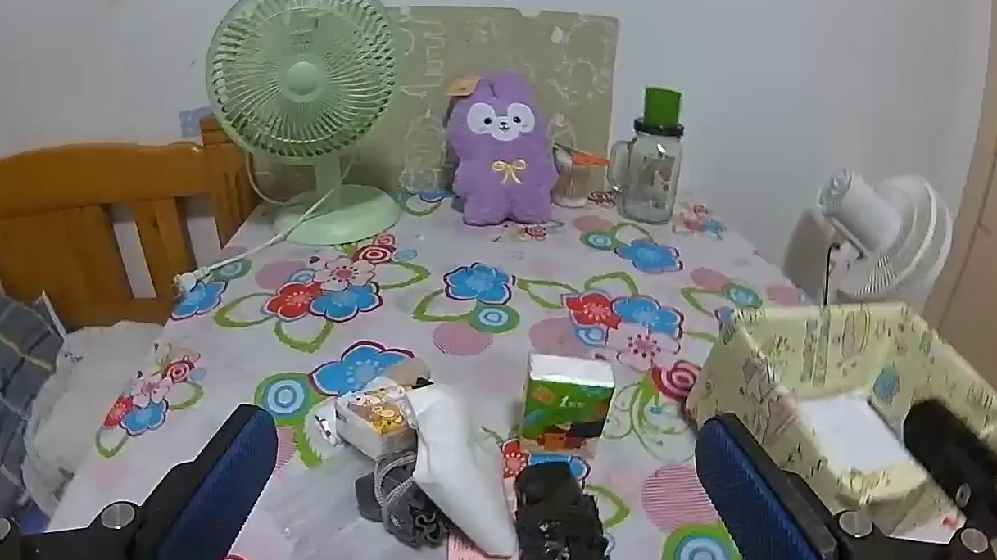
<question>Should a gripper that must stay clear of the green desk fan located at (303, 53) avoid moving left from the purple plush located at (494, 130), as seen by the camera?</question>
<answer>yes</answer>
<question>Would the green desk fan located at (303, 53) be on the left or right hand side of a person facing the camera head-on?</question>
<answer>right</answer>
